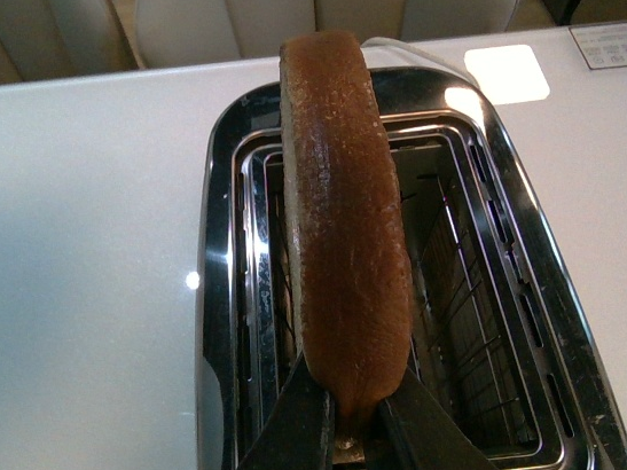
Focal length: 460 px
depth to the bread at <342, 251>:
7.7cm
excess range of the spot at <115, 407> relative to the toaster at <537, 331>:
18.2cm
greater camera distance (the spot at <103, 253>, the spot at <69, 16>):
The spot at <69, 16>
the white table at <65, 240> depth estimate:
43.5cm
